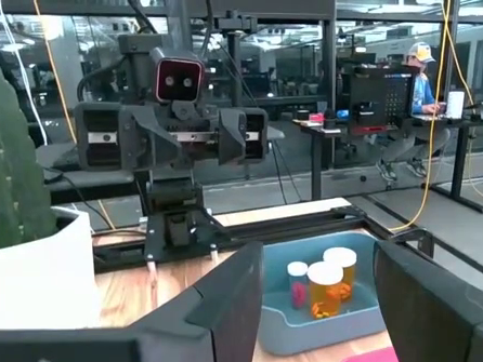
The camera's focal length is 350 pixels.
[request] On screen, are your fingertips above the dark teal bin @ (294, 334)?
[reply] yes
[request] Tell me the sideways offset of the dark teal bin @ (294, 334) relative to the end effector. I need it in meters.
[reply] left 0.008 metres
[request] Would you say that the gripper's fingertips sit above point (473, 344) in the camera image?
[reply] yes
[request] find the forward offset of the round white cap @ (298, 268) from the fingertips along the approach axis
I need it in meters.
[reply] 0.321 metres
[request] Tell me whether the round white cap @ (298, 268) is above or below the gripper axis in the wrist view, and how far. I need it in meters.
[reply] down 0.208 metres
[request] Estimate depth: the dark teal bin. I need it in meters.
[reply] 0.391 metres
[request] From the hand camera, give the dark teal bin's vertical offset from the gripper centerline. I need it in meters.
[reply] down 0.227 metres
